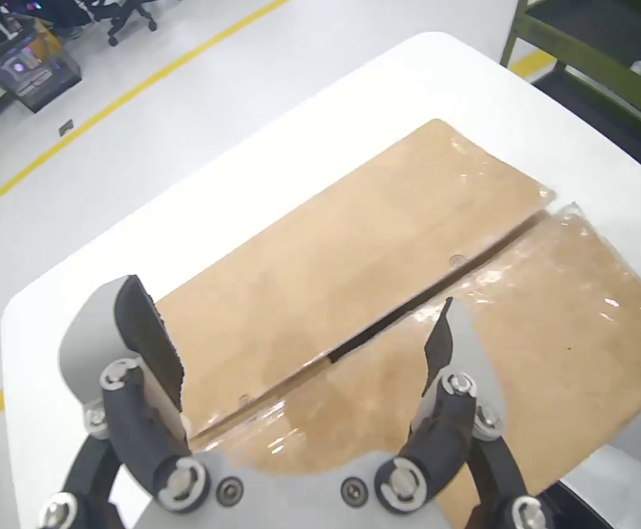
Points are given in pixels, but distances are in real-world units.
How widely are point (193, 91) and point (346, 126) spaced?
1.584 metres

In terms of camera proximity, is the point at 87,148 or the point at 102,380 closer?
the point at 102,380

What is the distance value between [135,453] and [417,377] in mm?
162

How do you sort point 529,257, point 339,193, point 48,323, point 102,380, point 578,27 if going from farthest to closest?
1. point 578,27
2. point 48,323
3. point 339,193
4. point 529,257
5. point 102,380

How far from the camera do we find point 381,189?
23.9cm

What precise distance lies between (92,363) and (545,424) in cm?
22.0

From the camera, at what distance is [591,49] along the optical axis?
2.208 feet

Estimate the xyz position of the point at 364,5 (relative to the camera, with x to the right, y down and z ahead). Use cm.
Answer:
(25.3, -147.2, 170.4)

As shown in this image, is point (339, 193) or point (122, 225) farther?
point (122, 225)

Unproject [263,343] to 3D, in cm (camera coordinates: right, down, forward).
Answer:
(-4.0, 5.6, 20.3)

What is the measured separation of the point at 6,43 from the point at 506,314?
2.999 meters

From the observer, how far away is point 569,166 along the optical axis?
1.326 feet

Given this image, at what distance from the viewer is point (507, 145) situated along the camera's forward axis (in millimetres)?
433

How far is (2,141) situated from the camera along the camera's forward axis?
188.6cm

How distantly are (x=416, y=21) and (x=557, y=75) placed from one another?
0.871 metres

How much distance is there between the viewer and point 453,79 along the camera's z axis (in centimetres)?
50.0

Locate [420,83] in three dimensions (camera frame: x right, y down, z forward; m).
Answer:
(0.165, -0.301, 0.509)

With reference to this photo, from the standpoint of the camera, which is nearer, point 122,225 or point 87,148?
point 122,225

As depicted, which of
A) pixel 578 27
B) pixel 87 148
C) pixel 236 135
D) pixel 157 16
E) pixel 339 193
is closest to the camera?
pixel 339 193

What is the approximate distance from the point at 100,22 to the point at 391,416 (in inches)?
141.41

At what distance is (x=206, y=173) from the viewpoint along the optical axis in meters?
0.516

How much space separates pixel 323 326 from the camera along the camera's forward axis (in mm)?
200

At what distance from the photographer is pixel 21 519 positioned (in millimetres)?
324
